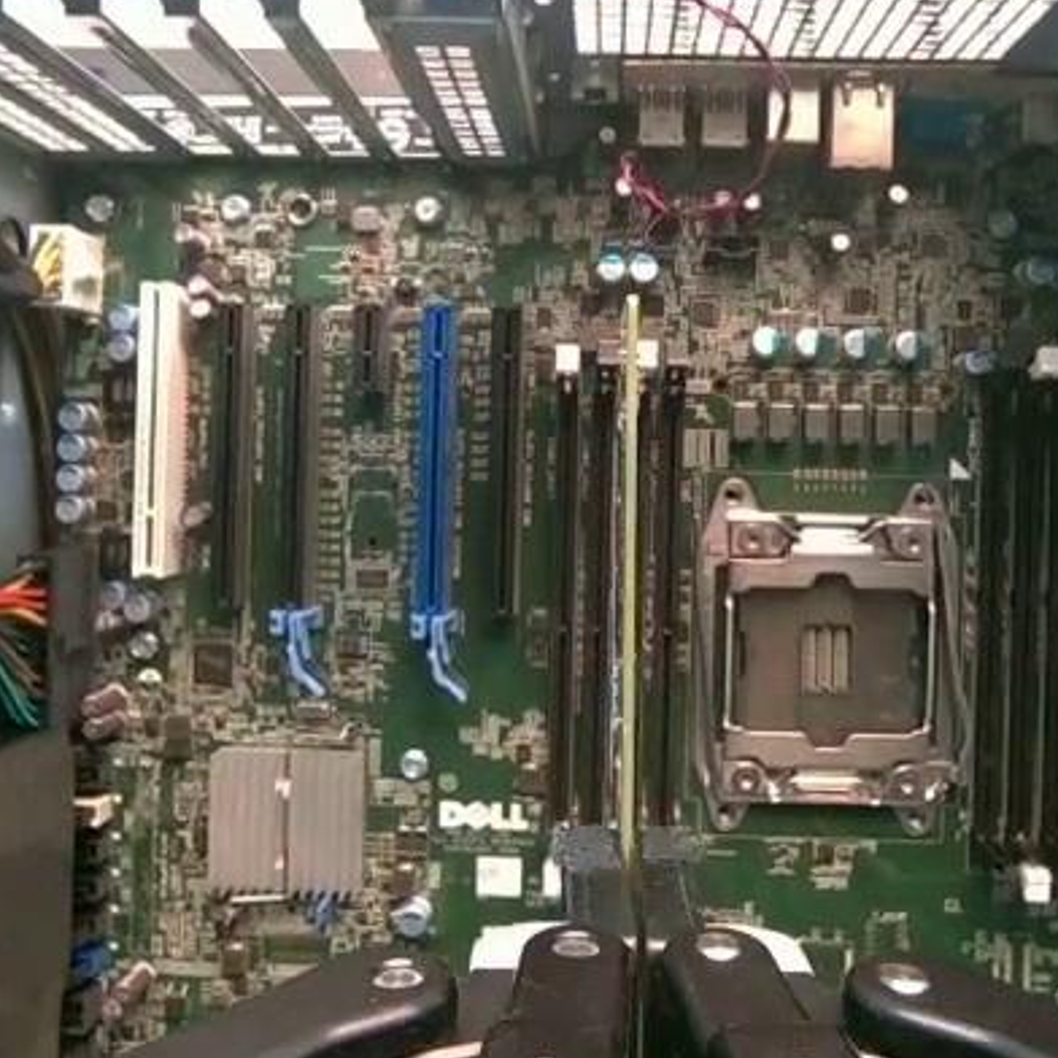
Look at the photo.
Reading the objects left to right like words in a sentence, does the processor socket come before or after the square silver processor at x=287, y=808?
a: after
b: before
a
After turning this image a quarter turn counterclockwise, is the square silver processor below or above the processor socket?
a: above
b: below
b
